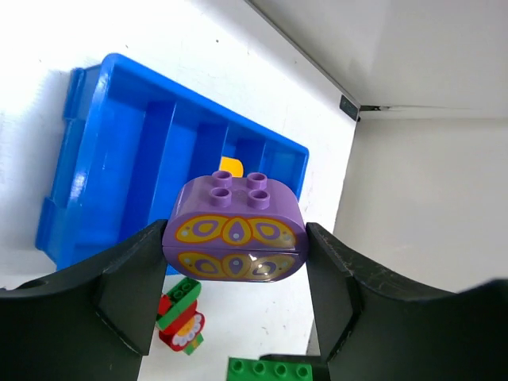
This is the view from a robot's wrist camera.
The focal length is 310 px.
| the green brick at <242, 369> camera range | 9 in |
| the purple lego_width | 2 in |
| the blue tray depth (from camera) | 14 in |
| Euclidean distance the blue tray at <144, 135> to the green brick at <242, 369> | 11 in |
